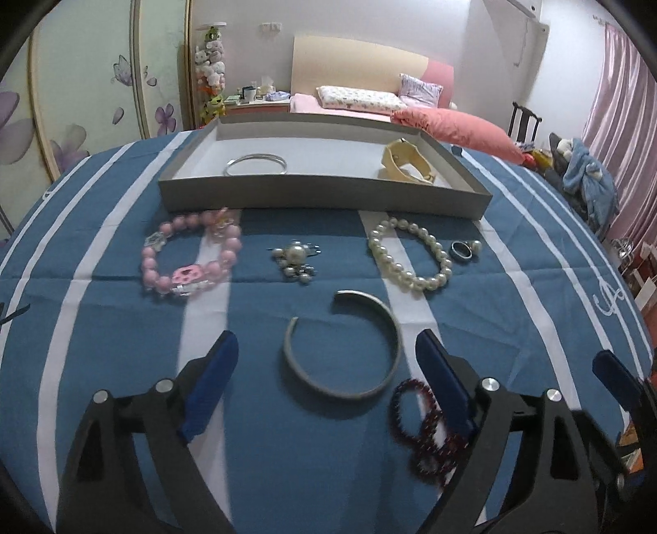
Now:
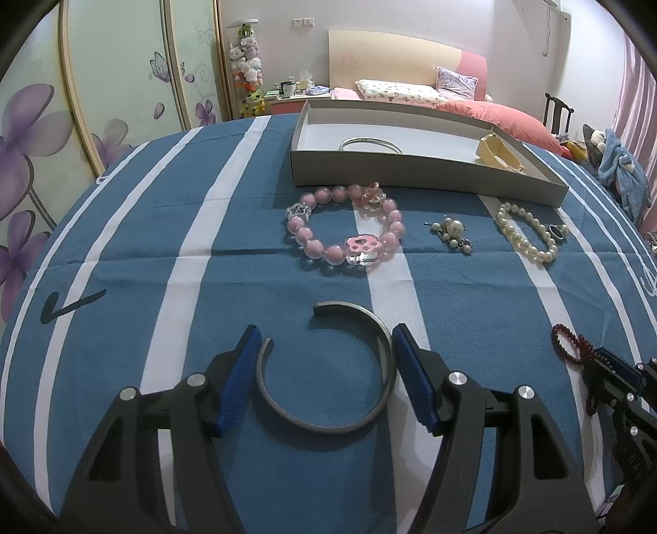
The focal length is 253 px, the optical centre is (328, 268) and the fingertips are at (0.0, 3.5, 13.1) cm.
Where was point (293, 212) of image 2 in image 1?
[149, 242]
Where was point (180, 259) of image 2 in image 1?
[73, 282]
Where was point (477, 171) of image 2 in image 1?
[362, 185]
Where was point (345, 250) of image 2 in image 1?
[171, 280]
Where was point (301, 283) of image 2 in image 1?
[136, 309]
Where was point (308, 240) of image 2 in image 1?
[148, 270]
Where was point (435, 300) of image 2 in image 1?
[241, 334]
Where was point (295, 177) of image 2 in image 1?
[166, 204]
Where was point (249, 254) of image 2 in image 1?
[113, 280]
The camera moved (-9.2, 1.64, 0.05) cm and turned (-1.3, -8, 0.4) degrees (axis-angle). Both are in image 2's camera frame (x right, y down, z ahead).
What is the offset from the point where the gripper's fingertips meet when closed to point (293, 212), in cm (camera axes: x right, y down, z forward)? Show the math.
Match in image 1: (149, 242)
Lens distortion: too large to triangulate
Depth ≈ 18.1 cm
Right of the camera = (x - centre x) * depth / focal length = (293 - 328) * 18.1 / 253 = -2.5 cm
Down from the camera = (y - centre y) * depth / focal length = (212 - 268) * 18.1 / 253 = -4.0 cm
Offset = (right, down, depth) - fingertips = (-2.5, -4.0, 18.1) - (0.0, 3.5, 13.1) = (-2.5, -7.5, 5.0) cm
Between the fingers? no
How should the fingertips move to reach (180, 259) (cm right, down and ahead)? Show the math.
Match in image 1: (73, 282)
Lens distortion: too large to triangulate
Depth ≈ 16.2 cm
Right of the camera ≈ -10.8 cm
Down from the camera ≈ -0.6 cm
Offset = (right, down, depth) - fingertips = (-10.8, -0.6, 16.2) - (0.0, 3.5, 13.1) = (-10.8, -4.1, 3.1) cm
Between the fingers? no
